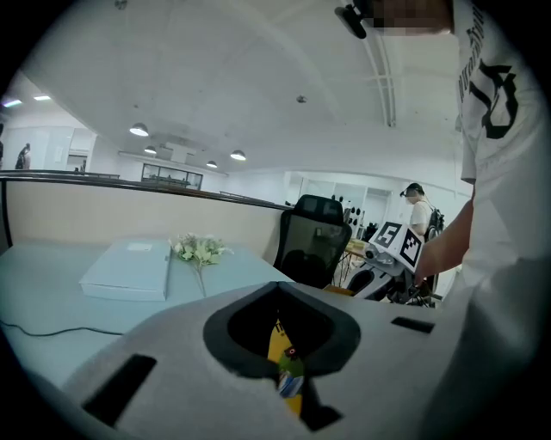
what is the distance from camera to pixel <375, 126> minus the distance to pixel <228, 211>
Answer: Around 158 cm deeper.
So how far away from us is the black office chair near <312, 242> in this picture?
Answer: That's 92 cm.
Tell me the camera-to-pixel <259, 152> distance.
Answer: Close to 465 cm.
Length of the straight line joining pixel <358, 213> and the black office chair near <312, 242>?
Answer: Best guess: 437 cm.
